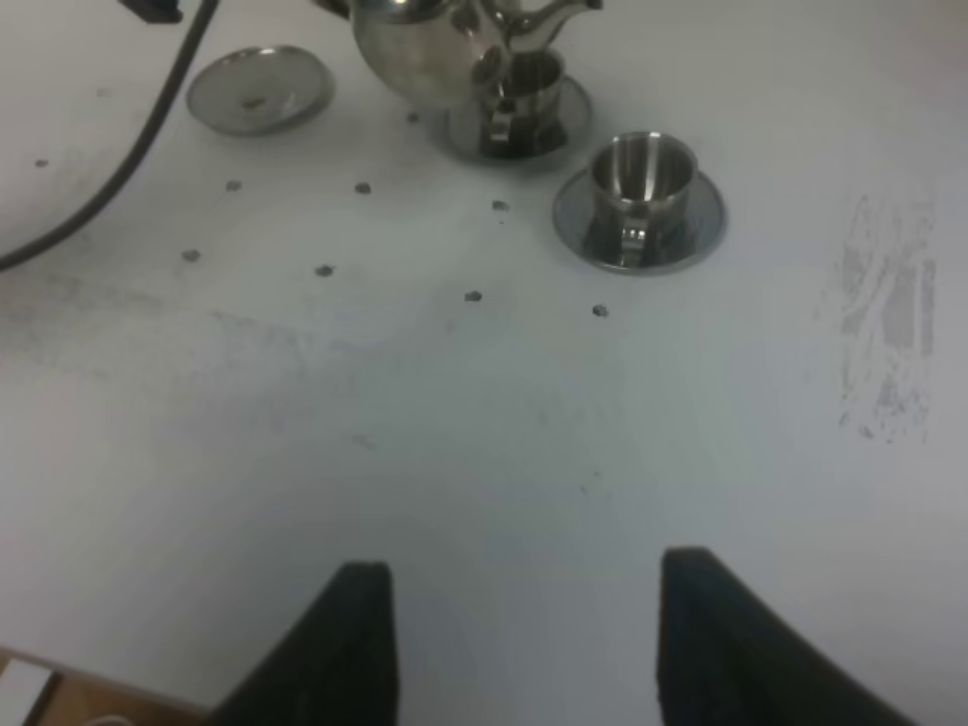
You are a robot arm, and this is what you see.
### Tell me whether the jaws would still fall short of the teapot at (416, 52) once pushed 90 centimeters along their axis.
no

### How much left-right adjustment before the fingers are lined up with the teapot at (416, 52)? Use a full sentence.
The left/right displacement of the teapot at (416, 52) relative to the tool tip is 2.5 centimeters left.

